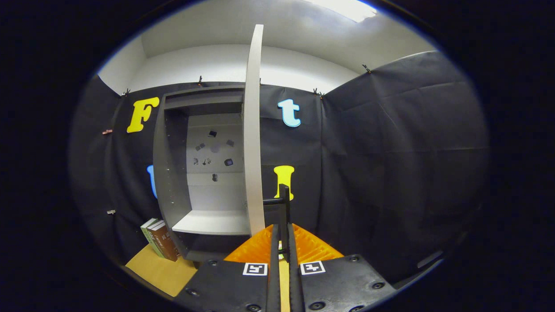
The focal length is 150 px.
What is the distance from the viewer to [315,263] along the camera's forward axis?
0.059 metres

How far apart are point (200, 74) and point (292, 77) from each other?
3.433 feet

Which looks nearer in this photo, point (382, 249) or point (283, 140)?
point (382, 249)

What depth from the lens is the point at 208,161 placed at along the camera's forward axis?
0.756 meters

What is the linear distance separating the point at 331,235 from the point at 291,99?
5.113 feet

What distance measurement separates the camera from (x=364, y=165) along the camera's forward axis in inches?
35.56

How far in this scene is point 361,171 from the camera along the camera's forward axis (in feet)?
3.012

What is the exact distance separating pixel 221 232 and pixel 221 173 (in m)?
0.382

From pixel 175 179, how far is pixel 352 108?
1.344 metres

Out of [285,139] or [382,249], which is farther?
[285,139]

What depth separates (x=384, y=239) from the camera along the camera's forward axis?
1.869 feet

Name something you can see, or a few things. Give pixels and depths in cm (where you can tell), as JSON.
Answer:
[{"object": "empty white shelf", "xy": [213, 223], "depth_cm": 55.6}, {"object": "tall white cabinet door", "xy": [253, 130]}, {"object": "thin black handle", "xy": [274, 201]}, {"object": "grey cabinet", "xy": [171, 165], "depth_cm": 53.1}, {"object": "tan counter", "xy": [160, 272]}]

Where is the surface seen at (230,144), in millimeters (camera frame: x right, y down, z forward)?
(-270, -79, 801)

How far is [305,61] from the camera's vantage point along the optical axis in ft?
5.264

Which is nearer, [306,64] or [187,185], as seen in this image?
[187,185]

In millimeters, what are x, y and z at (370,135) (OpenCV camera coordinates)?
(648, -170, 859)

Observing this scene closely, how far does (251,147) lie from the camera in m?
0.146

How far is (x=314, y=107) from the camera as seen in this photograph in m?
1.462
